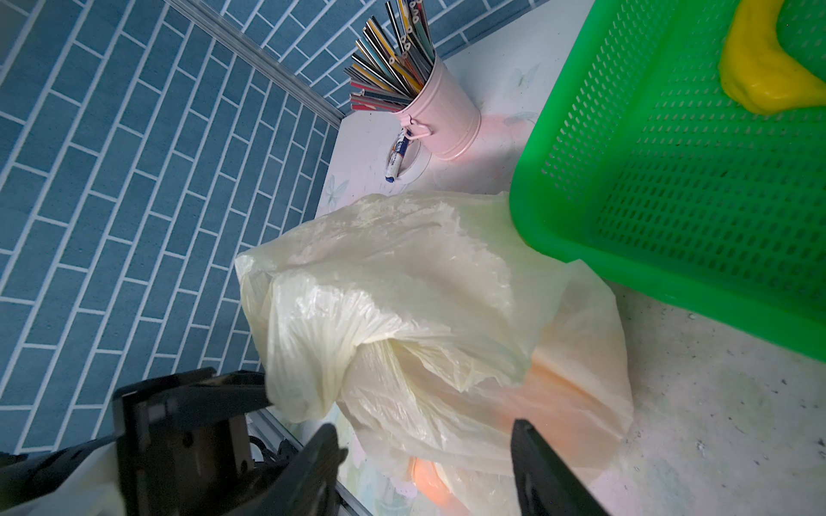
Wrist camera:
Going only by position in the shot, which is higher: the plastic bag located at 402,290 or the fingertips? The plastic bag located at 402,290.
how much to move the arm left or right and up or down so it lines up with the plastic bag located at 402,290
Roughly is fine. 7 millimetres to the left, then 6 millimetres up.
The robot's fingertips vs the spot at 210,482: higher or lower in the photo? Higher.
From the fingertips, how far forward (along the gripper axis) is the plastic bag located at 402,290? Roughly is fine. Roughly 76 millimetres.
